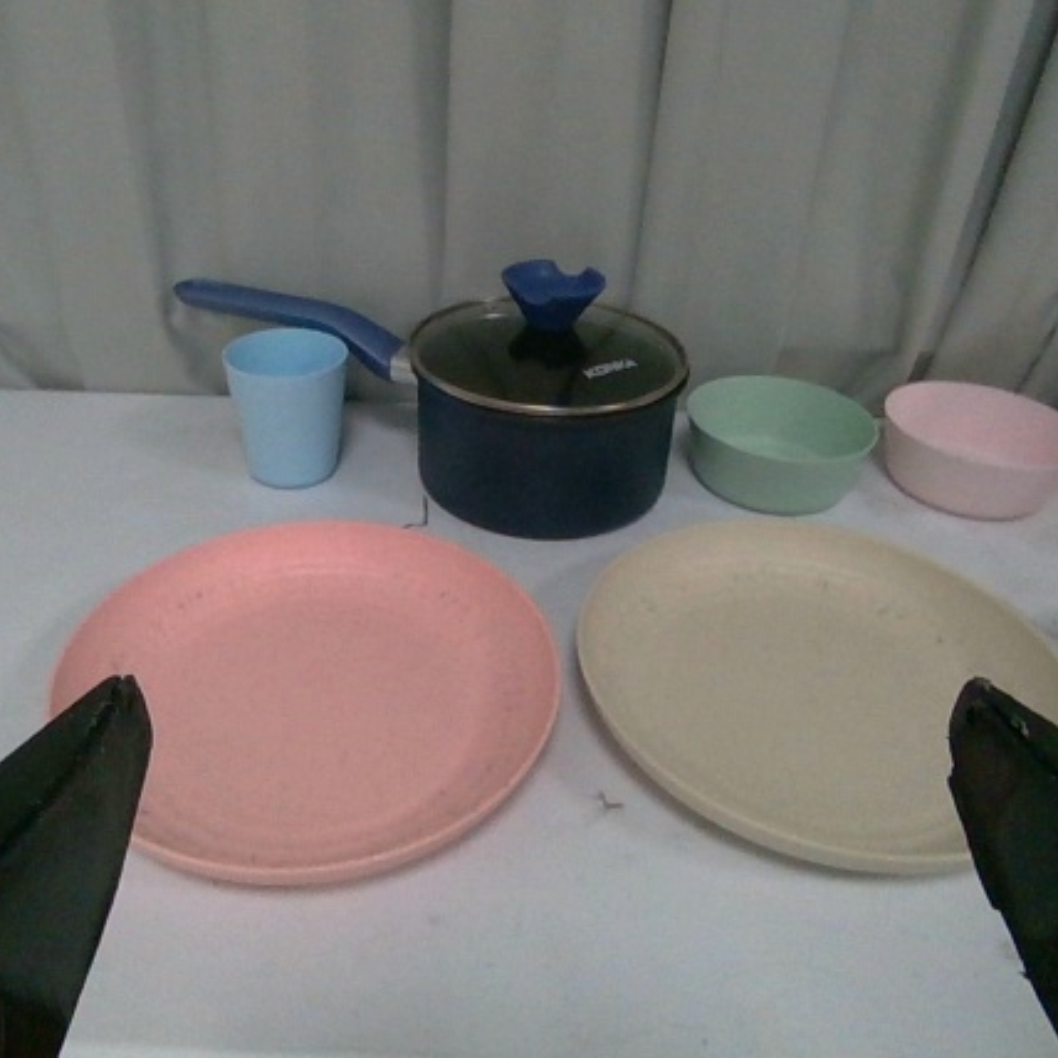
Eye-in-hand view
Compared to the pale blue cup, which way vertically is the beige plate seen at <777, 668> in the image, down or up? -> Down
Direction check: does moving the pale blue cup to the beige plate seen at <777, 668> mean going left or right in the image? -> Right
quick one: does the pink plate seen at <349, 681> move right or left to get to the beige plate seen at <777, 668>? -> Right
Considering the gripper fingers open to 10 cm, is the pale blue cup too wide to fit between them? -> Nope
